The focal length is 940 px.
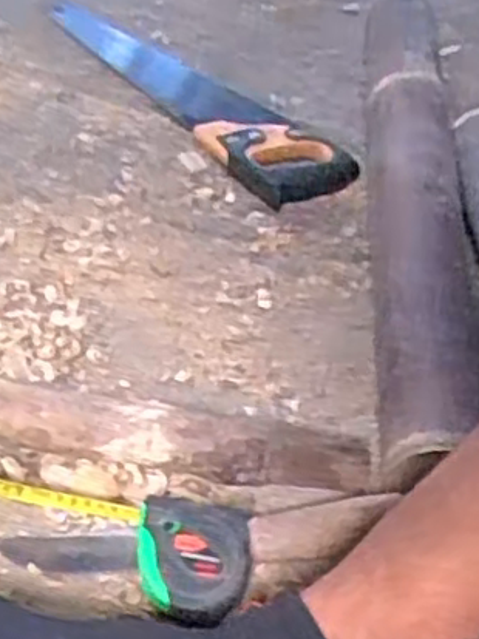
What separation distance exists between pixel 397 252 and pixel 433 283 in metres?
0.039

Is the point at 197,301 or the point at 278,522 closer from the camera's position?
the point at 278,522

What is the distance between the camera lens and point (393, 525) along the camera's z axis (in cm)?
51.6

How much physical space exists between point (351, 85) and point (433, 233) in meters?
0.352

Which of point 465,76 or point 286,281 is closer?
point 286,281

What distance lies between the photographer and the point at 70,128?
0.980 m

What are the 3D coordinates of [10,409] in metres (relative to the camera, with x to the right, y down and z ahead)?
(-0.168, 0.066, 0.673)

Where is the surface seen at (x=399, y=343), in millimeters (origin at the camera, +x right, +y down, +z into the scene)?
(124, 21, 756)

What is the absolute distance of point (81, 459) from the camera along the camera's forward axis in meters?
0.691

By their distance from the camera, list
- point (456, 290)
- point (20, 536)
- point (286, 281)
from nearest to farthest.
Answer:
1. point (20, 536)
2. point (456, 290)
3. point (286, 281)

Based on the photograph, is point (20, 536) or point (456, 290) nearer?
point (20, 536)

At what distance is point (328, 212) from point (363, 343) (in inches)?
6.76

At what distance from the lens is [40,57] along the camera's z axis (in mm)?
1055

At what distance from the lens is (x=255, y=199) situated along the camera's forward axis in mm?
952

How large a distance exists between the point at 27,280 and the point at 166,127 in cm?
25.2

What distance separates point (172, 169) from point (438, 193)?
261mm

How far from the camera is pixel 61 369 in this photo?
0.763 meters

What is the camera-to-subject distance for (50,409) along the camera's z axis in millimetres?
677

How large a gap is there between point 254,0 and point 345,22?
4.43 inches

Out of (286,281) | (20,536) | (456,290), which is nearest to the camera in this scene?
(20,536)

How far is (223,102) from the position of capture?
3.559 feet

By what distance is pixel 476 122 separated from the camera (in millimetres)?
1012

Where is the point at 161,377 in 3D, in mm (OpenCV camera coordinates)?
(-65, 49, 784)
